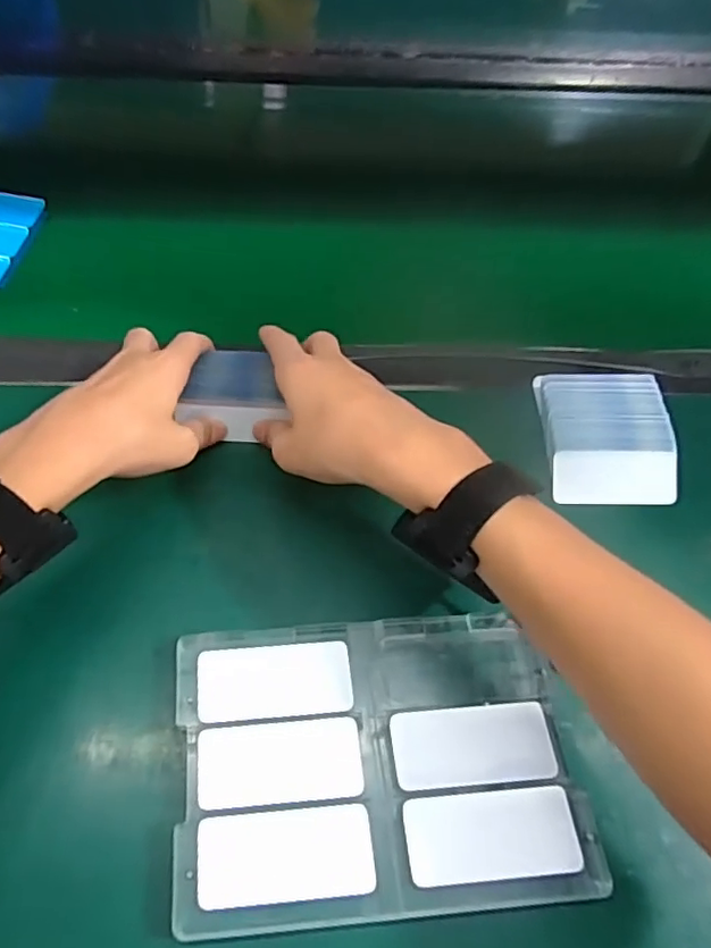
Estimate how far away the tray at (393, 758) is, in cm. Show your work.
Edge pixels: (173, 854), (606, 857)
Actual size ≈ 21.9 cm
Size in the image = √((606 − 173)² + (857 − 854)²) = 433 px
Focal length ≈ 640 px
Depth = focal length × actual size / size in the image = 640 × 21.9 / 433 = 32.4 cm
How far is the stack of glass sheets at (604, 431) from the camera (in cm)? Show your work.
Edge pixels: (545, 439), (676, 439)
Actual size ≈ 9.0 cm
Size in the image = 676 − 545 = 131 px
Depth = focal length × actual size / size in the image = 640 × 9.0 / 131 = 44.0 cm
